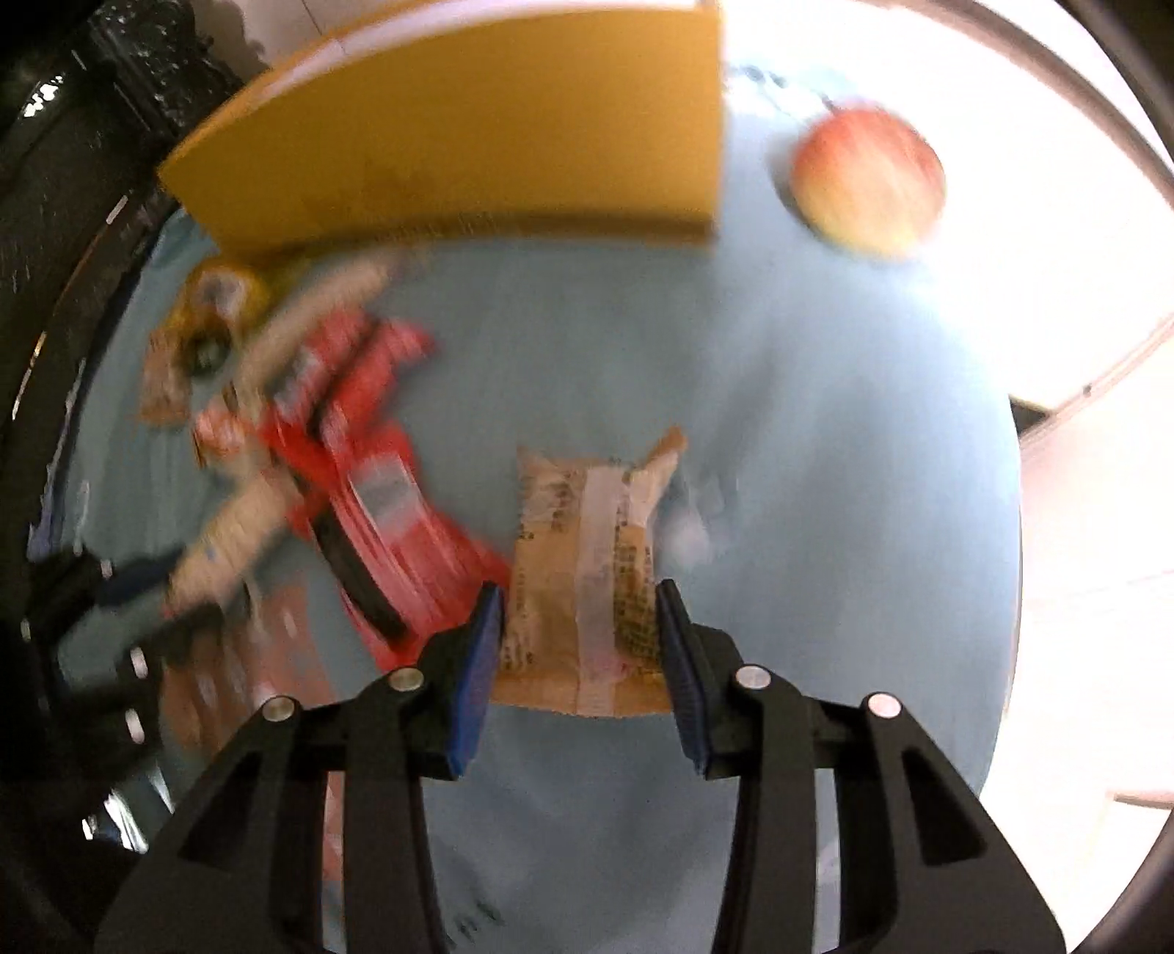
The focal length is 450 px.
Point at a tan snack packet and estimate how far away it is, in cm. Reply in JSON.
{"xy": [584, 558], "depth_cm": 11.6}
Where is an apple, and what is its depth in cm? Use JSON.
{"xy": [865, 184], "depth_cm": 12.9}
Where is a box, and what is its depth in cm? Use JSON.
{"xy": [470, 140], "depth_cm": 14.2}
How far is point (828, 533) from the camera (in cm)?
13.9
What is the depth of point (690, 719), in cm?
7.4
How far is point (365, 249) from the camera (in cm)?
21.8
